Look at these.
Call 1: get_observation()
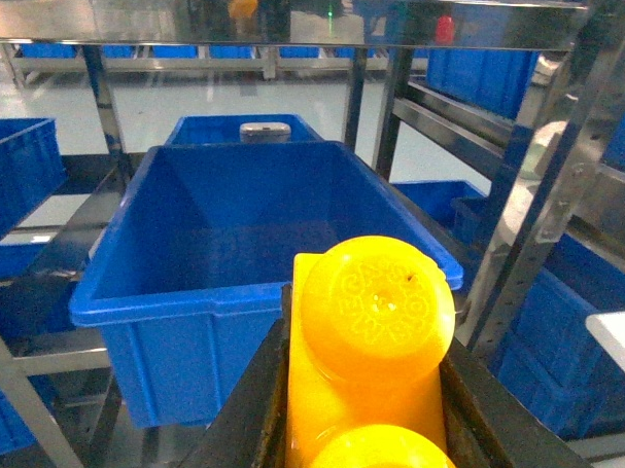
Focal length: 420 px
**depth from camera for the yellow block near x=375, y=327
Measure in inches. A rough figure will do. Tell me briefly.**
That's 3 in.

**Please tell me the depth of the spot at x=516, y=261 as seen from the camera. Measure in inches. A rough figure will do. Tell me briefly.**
25 in, roughly.

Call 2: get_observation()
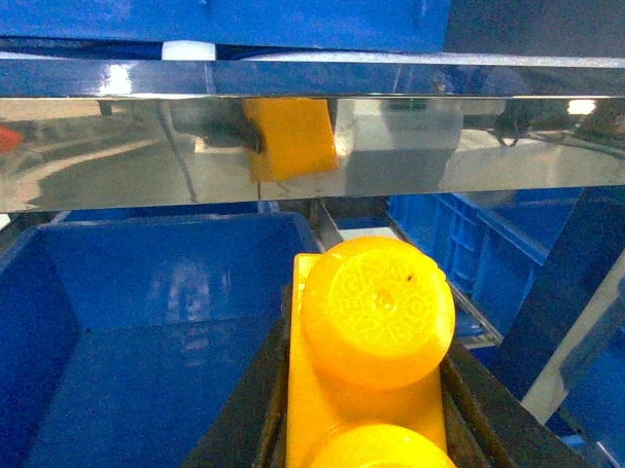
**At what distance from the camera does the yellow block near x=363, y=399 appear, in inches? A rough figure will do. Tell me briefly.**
It's about 3 in away.

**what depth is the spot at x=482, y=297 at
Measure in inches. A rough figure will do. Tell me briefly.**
It's 26 in away.

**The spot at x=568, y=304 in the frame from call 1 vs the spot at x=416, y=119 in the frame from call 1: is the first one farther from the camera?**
No.

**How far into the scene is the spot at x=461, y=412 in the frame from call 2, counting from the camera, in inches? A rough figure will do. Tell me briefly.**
The depth is 3 in.

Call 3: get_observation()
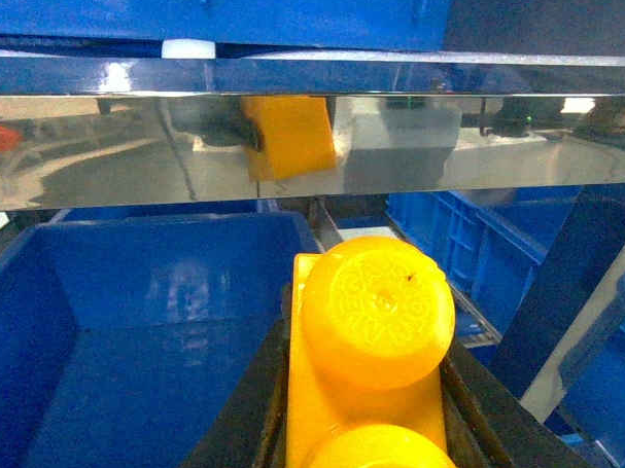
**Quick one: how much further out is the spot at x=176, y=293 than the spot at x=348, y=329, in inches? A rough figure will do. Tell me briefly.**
Just about 21 in.

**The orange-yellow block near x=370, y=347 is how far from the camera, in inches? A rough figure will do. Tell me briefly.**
3 in or so.

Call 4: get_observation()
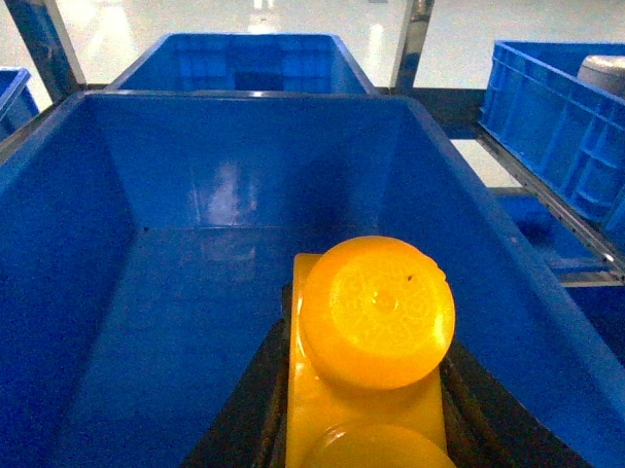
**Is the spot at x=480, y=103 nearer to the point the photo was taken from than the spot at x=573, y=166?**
No.

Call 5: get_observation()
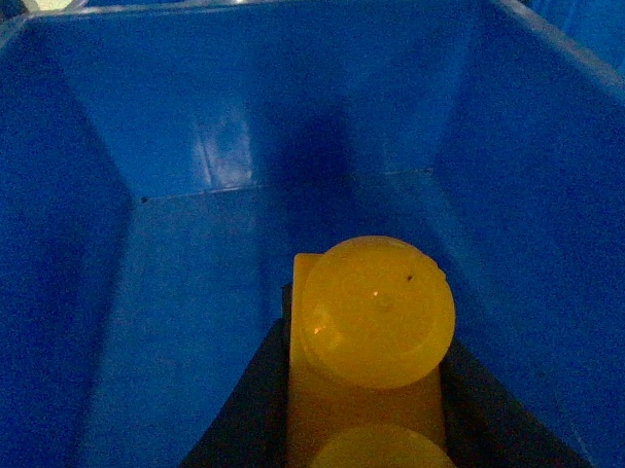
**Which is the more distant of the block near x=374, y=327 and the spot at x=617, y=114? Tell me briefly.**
The spot at x=617, y=114 is more distant.

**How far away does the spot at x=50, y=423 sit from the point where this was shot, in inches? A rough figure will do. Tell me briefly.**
Estimated at 10 in.

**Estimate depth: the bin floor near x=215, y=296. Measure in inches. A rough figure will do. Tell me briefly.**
About 13 in from the camera.

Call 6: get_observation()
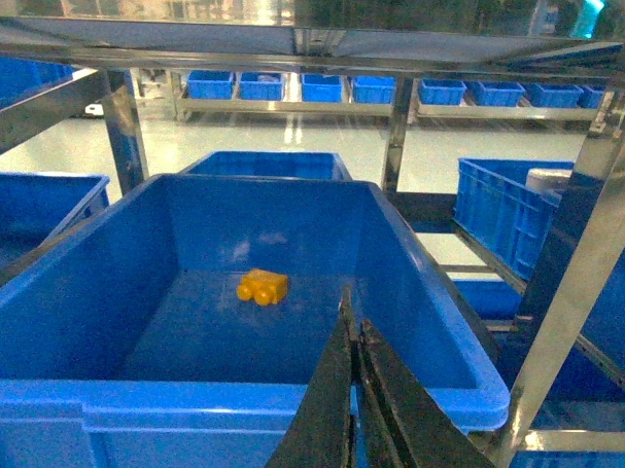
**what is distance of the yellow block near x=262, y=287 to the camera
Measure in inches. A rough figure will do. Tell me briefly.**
Approximately 24 in.

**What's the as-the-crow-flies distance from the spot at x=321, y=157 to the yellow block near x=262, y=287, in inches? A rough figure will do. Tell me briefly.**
Straight line: 22 in.

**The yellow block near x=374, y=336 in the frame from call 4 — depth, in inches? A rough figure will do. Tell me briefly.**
Depth: 3 in.

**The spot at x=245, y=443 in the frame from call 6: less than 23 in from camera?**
Yes.

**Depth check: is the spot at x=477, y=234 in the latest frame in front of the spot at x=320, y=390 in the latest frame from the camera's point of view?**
No.

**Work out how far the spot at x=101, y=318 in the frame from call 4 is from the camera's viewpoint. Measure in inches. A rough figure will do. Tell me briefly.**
Estimated at 16 in.

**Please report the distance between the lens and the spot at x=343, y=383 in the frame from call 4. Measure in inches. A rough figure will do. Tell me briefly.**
I'd say 3 in.

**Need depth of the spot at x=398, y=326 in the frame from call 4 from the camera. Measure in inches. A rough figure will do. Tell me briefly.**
About 3 in from the camera.

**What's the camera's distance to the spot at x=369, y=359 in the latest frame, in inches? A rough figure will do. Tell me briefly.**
Somewhere near 3 in.

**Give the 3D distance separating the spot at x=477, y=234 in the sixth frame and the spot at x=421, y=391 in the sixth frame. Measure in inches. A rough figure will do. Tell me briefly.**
About 39 in apart.

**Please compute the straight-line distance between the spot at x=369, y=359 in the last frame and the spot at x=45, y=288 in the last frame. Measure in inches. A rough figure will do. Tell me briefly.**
Straight line: 14 in.

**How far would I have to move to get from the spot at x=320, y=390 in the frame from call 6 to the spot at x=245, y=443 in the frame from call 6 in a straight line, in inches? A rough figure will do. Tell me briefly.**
~8 in

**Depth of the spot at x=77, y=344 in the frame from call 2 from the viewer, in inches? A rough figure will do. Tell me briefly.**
Somewhere near 23 in.

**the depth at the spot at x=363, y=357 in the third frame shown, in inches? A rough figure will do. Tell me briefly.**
Estimated at 3 in.

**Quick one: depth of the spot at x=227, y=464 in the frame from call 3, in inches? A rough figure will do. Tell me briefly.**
The depth is 2 in.

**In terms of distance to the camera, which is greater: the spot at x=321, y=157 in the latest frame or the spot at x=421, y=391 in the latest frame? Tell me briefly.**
The spot at x=321, y=157 in the latest frame, by depth.

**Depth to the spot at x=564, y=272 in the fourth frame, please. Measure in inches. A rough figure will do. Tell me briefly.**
Around 23 in.

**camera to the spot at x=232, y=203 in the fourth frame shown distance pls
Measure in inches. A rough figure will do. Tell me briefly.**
The depth is 20 in.

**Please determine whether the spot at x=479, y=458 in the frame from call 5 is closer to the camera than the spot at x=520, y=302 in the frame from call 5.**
Yes.

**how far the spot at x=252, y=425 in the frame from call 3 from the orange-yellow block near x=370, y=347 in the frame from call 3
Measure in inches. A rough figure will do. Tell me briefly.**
Around 1 in, point to point.

